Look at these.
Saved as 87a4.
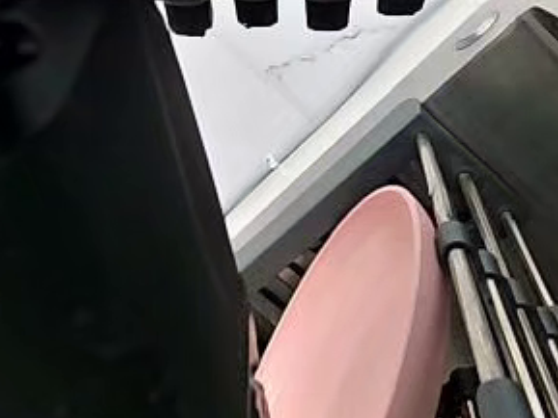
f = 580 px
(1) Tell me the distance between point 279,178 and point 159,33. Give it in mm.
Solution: 432 millimetres
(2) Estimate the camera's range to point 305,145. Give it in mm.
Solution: 492 millimetres
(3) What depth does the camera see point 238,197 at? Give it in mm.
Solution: 526 millimetres
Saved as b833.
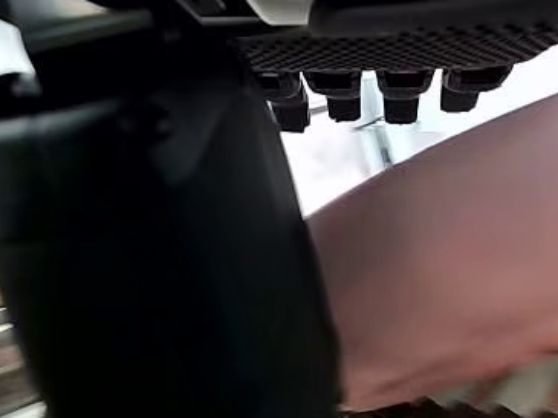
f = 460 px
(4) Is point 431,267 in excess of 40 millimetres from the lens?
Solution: Yes
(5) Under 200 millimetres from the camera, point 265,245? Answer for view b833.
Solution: Yes
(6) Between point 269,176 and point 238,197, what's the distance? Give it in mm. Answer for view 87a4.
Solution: 36 millimetres
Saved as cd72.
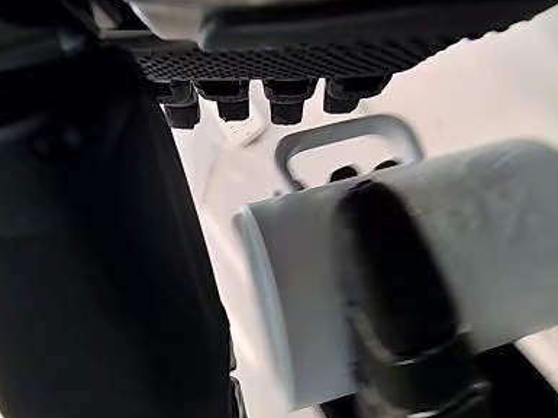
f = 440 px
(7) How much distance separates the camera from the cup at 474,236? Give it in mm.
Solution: 136 millimetres
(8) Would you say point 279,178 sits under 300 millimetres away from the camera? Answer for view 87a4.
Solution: No
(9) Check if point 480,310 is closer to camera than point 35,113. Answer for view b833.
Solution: No
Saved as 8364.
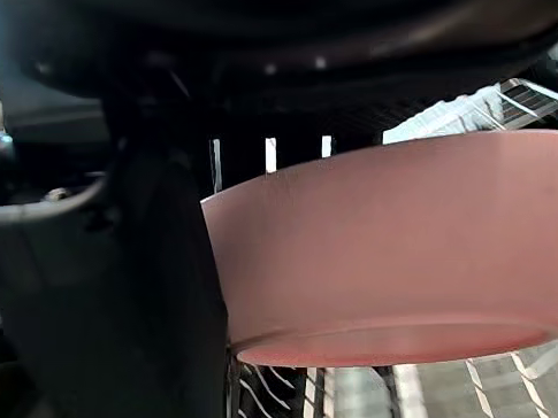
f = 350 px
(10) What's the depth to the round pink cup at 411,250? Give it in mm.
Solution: 81 millimetres
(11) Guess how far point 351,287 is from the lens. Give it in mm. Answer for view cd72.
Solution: 123 millimetres
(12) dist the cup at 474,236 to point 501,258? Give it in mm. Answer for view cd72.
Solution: 10 millimetres
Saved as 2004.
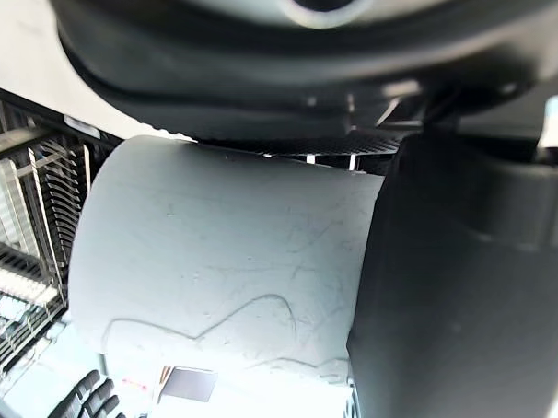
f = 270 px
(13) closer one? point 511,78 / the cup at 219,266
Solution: Point 511,78
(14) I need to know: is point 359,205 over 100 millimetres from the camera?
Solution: No
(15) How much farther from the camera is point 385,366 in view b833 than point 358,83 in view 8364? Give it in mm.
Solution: 26 millimetres
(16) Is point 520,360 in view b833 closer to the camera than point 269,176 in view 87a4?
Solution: Yes
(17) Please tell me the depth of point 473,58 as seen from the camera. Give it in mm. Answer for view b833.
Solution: 71 millimetres
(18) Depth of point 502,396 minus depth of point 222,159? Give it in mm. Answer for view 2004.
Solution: -42 millimetres
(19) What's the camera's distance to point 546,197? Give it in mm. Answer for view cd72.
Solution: 139 millimetres
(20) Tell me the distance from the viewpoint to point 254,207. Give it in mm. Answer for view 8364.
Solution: 85 millimetres
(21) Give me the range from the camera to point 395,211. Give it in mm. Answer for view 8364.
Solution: 81 millimetres
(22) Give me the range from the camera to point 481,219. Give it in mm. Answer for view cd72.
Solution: 138 millimetres
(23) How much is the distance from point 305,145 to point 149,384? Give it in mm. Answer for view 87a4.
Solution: 439 millimetres
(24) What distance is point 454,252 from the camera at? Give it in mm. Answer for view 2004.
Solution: 43 millimetres
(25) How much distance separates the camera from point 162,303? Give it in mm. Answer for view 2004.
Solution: 75 millimetres
